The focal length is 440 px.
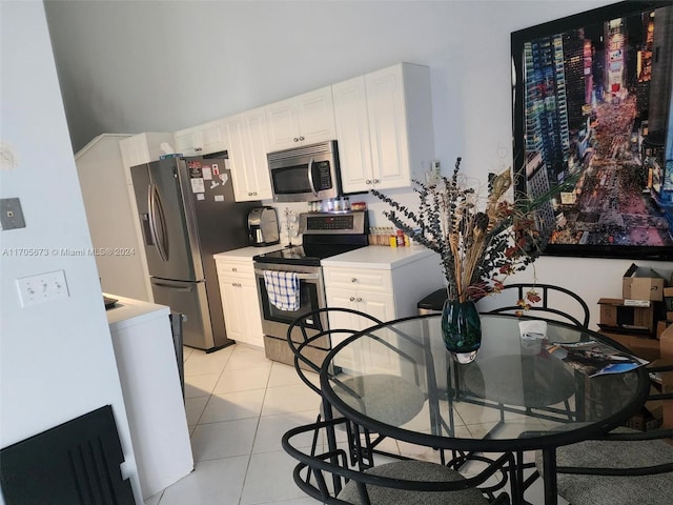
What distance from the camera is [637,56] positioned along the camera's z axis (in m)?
2.32

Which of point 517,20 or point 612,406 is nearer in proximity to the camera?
point 612,406

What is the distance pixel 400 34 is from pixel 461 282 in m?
2.46

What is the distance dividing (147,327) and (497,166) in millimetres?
2398

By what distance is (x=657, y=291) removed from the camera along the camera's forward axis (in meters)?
2.24

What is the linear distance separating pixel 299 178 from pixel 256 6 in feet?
5.79

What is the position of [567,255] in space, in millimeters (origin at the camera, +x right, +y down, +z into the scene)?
(1466, 17, 2789)

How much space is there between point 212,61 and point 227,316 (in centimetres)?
269

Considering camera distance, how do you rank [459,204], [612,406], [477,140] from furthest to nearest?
[477,140], [459,204], [612,406]

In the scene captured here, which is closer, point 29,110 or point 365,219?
point 29,110

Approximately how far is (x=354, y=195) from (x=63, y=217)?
2426 mm

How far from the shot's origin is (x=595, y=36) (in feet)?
8.02

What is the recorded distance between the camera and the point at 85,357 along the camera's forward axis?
186cm

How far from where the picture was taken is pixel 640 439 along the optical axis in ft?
3.86

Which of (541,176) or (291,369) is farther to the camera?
(291,369)

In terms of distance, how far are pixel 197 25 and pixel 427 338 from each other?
4.30 m

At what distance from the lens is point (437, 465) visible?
1511 mm

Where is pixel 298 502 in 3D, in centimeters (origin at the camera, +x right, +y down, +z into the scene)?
(-18, 119, 209)

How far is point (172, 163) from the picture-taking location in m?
3.98

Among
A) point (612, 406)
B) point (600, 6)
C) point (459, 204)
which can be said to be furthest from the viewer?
point (600, 6)

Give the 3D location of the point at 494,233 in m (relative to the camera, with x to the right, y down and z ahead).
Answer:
(0.54, -0.07, 1.49)

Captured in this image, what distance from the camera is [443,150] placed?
3248mm

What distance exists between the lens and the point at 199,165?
4.08 metres
